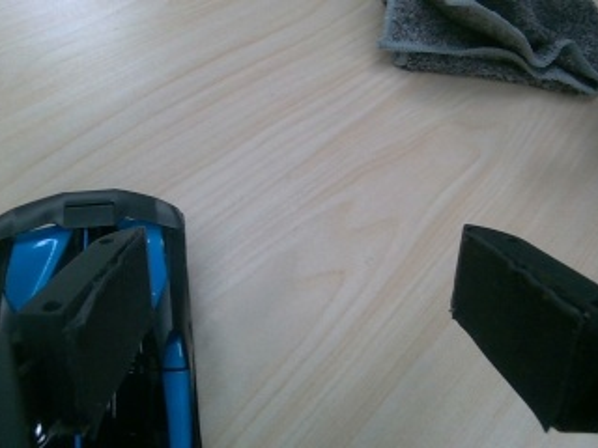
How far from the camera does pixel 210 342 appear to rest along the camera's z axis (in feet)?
0.528

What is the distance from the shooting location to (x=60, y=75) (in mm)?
198

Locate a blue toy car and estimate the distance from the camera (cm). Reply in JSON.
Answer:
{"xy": [92, 308], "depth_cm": 6.6}

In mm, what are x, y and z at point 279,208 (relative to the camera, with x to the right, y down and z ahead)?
(-10, -8, 194)

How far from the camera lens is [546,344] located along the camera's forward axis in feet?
0.213

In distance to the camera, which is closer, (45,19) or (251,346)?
(251,346)

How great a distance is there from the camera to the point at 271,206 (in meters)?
0.194

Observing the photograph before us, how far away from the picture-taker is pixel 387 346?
0.177 m

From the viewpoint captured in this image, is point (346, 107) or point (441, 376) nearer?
point (441, 376)

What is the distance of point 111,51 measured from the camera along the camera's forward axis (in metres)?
0.212

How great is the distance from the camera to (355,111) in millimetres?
231

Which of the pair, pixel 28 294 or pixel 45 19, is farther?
pixel 45 19

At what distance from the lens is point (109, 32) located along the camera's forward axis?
0.713 feet

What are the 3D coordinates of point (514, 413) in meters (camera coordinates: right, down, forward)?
(0.090, 0.080, 0.177)

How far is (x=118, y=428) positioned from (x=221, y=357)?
0.156 feet

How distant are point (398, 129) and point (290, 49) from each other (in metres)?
0.080

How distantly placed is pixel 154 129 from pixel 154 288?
95 mm

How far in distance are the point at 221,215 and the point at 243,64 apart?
97mm
